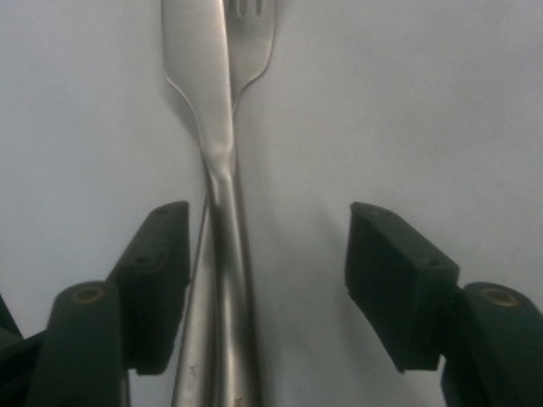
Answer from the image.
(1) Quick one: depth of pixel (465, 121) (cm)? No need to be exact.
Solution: Roughly 13 cm.
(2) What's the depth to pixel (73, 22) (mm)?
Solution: Roughly 134 mm from the viewpoint.
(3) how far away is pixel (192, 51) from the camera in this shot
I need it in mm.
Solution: Approximately 112 mm.
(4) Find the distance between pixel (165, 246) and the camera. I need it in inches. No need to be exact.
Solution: Roughly 3 in.
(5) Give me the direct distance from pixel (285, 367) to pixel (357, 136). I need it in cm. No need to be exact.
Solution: approx 8 cm
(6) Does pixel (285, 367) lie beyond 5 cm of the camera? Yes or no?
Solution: yes
